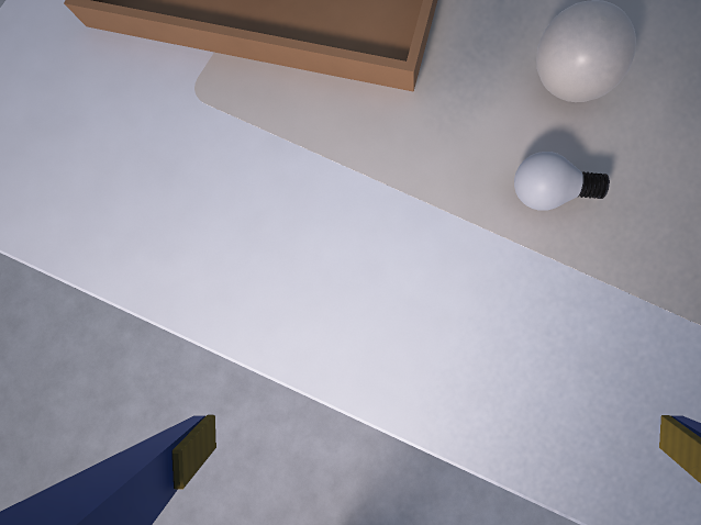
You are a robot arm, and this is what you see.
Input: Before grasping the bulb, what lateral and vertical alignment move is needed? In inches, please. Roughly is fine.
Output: Right 3 inches, up 3 inches.
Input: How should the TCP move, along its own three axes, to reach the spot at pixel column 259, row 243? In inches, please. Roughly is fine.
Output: Left 4 inches, up 1 inch, forward 8 inches.
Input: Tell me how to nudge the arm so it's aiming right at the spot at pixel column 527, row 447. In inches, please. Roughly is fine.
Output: Right 3 inches, down 4 inches.
